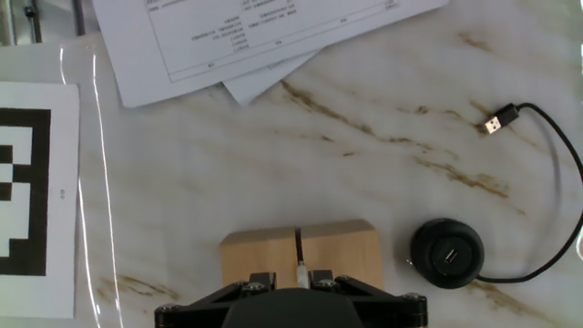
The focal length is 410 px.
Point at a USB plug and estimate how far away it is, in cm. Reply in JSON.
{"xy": [506, 114], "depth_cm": 36.7}
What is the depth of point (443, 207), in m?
0.377
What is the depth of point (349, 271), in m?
0.319
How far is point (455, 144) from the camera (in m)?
0.377
